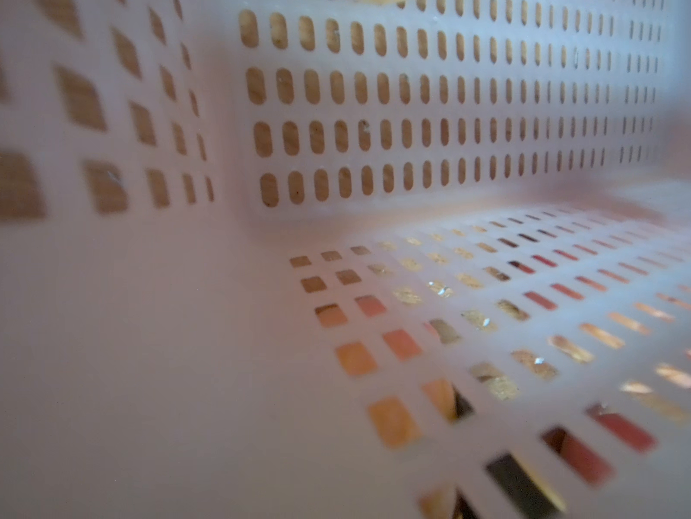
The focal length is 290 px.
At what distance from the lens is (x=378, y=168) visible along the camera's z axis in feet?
0.352

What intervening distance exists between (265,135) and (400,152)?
5.0 centimetres

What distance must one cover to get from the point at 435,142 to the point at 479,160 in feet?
0.081

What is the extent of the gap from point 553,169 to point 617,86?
0.208 ft

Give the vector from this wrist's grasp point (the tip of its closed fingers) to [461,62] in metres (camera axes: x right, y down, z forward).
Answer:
(0.047, -0.120, 0.015)

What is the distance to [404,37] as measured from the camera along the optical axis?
0.101 metres

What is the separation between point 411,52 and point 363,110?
0.027m

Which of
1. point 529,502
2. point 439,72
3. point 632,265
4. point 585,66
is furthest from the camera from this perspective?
point 585,66

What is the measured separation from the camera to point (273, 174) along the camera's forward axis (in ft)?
0.311

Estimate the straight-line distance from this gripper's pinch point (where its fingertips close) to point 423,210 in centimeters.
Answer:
7.8

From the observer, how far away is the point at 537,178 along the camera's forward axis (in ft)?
0.467

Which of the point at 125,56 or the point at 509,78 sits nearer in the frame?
the point at 125,56

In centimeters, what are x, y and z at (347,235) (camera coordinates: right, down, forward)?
(0.1, -0.9, 10.6)

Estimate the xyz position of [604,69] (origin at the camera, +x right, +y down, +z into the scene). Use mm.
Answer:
(134, -92, 150)

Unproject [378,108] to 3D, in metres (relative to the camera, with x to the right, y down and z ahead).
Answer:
(0.011, -0.050, 0.102)

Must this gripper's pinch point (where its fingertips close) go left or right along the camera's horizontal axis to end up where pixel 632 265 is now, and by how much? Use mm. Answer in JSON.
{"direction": "right", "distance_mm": 85}

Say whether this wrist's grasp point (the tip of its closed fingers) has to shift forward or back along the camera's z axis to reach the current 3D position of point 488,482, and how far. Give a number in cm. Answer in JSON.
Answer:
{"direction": "back", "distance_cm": 5.5}

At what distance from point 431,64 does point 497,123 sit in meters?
0.041

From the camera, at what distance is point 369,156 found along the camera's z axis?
105 millimetres

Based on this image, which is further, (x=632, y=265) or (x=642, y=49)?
(x=642, y=49)

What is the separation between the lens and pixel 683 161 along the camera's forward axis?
18.7 cm

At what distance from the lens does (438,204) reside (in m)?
0.121

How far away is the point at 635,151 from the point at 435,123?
15.0cm

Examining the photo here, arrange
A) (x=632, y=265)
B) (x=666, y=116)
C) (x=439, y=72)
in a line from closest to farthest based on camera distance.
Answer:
(x=632, y=265) < (x=439, y=72) < (x=666, y=116)

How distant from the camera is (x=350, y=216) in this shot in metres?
0.107

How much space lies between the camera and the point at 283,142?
0.094m

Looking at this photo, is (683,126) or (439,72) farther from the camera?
(683,126)
